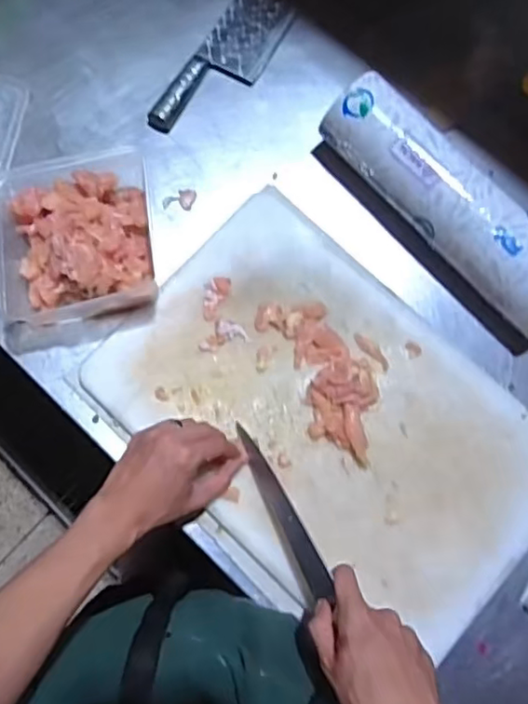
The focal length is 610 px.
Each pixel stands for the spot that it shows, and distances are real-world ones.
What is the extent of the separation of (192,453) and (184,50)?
1.616ft

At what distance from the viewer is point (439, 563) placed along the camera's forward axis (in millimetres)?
628

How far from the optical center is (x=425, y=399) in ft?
2.170

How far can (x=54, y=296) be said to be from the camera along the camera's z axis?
631 millimetres

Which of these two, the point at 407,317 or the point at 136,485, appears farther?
the point at 407,317

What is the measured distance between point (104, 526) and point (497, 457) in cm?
39.9

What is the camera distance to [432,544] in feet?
2.072

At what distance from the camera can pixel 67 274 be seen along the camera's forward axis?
23.60 inches

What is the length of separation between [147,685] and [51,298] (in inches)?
14.94

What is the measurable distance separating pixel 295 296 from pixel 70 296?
0.804 feet

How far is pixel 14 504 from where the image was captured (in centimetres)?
139.4

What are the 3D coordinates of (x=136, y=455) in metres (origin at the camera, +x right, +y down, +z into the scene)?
(-0.116, 0.093, 0.543)

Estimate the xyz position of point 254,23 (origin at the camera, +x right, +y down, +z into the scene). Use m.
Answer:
(-0.013, -0.406, 0.733)

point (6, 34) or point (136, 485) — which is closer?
point (136, 485)

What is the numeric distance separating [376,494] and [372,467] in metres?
0.027

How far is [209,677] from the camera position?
462 millimetres

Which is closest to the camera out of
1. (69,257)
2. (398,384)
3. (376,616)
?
(376,616)

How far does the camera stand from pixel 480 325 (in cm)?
68.7

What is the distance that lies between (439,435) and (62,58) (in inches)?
24.51

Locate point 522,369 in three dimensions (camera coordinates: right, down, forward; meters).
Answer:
(0.269, 0.016, 0.687)

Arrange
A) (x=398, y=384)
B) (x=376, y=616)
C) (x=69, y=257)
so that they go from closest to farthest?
(x=376, y=616)
(x=69, y=257)
(x=398, y=384)

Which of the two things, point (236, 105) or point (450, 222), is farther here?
point (236, 105)

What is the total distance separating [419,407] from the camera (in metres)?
0.659
